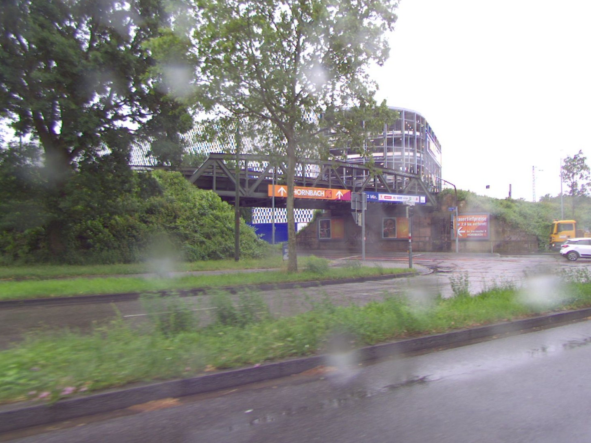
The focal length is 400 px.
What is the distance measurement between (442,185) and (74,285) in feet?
141

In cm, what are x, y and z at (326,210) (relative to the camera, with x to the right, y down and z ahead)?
(403, -140, 5173)

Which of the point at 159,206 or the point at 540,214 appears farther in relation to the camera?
the point at 540,214

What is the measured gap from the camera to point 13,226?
22380 millimetres

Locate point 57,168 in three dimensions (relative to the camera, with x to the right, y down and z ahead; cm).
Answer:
(-1210, -259, 2089)

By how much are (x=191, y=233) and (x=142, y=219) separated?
3.53m

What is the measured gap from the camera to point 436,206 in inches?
1825

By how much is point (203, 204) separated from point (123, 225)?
5606mm

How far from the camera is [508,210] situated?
145 feet

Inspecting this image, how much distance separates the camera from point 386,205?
162ft

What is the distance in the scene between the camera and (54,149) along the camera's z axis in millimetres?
20809

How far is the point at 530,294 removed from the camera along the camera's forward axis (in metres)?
7.14

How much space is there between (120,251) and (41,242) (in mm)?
3872

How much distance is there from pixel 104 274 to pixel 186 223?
12.3m

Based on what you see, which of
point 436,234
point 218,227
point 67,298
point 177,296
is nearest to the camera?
point 67,298

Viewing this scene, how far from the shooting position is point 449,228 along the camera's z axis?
4468cm

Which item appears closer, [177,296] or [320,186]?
[177,296]

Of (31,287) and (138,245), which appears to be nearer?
(31,287)

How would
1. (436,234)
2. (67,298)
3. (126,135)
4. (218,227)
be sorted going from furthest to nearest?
(436,234) → (218,227) → (126,135) → (67,298)

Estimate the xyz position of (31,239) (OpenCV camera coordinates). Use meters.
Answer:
(-13.88, 0.91, 21.54)

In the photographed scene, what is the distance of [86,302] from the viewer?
10.5 metres

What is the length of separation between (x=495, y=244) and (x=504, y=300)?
40.4 meters

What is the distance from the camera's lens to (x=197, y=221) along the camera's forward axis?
26920mm
